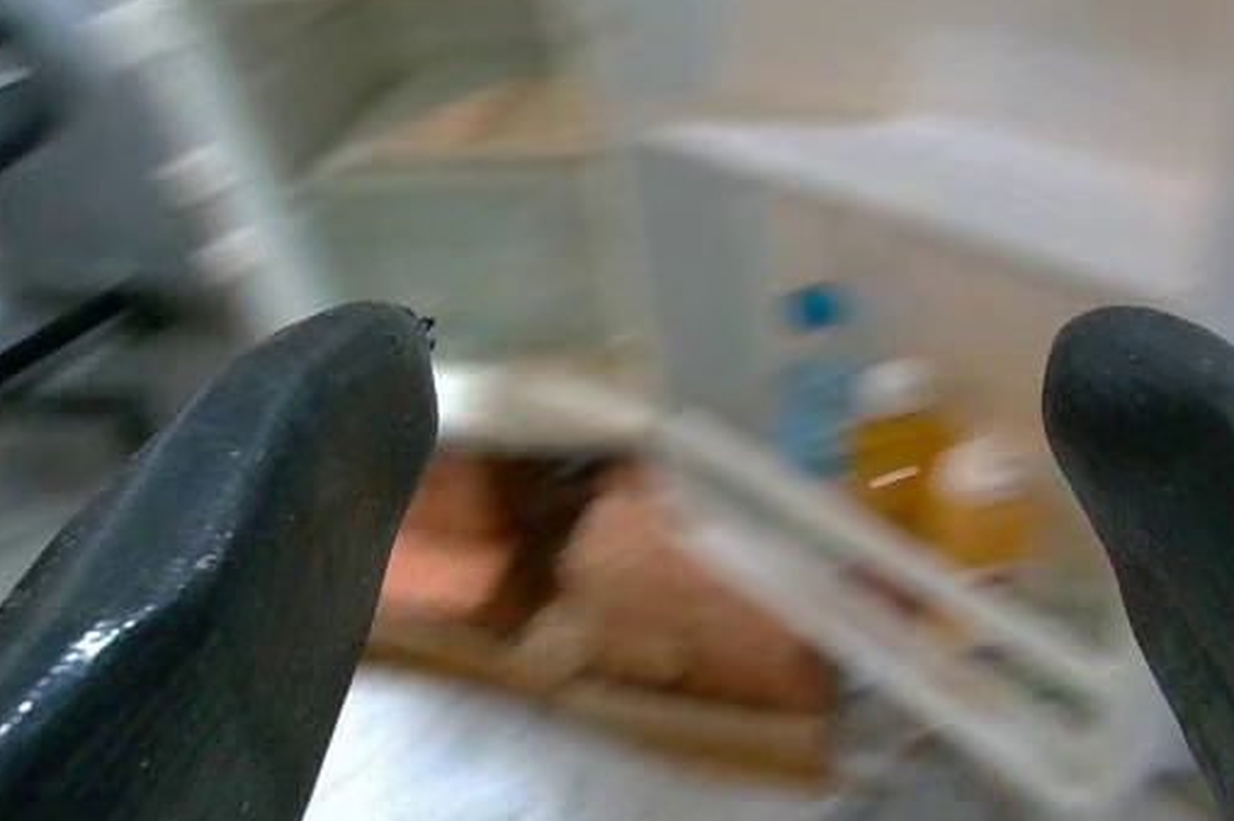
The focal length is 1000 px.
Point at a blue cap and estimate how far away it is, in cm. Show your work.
Pixel: (814, 307)
Edge pixels: (785, 306), (846, 306)
Apparent span = 846 − 785 = 61 px
Physical span ≈ 3.7 cm
Depth = focal length × physical span / apparent span = 1000 × 3.7 / 61 = 60.7 cm
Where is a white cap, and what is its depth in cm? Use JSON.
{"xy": [895, 387], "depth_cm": 54.2}
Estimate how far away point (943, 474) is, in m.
0.54
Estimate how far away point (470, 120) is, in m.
0.91
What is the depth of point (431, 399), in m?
0.10
